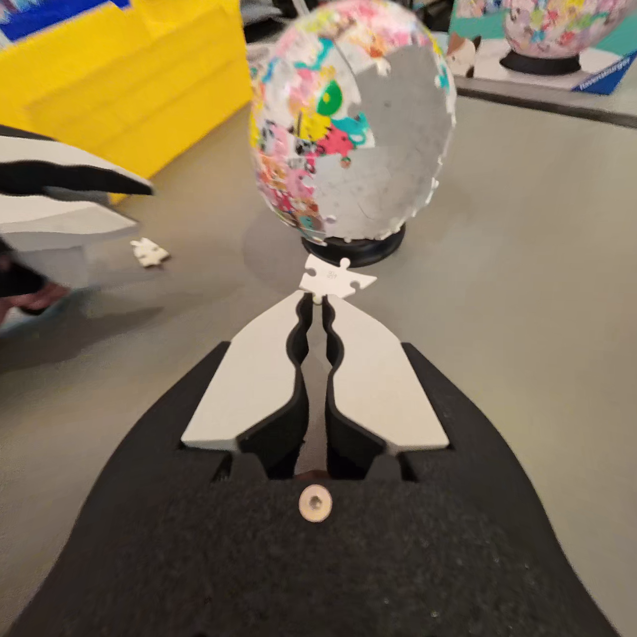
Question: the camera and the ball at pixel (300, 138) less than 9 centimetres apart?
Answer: no

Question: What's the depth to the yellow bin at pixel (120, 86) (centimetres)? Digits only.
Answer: 26.0

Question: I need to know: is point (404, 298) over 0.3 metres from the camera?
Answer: no

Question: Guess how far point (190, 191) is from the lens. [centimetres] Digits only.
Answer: 30.2

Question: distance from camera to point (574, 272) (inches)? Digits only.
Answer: 7.4

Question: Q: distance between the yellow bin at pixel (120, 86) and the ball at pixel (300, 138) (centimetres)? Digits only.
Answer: 26.3

